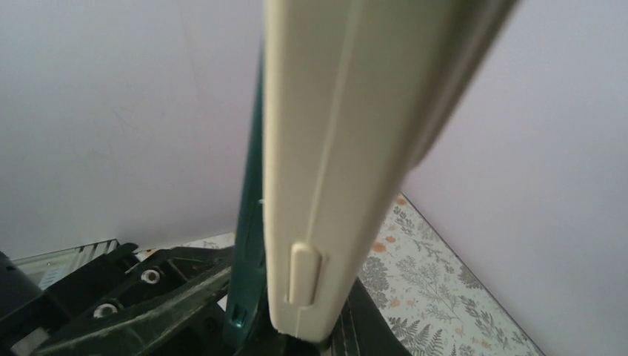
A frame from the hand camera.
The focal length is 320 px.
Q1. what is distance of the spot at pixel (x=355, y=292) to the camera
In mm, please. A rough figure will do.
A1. 78mm

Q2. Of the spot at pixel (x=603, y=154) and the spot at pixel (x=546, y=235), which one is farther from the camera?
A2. the spot at pixel (x=546, y=235)

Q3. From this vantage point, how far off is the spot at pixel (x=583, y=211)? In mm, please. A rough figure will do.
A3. 388mm

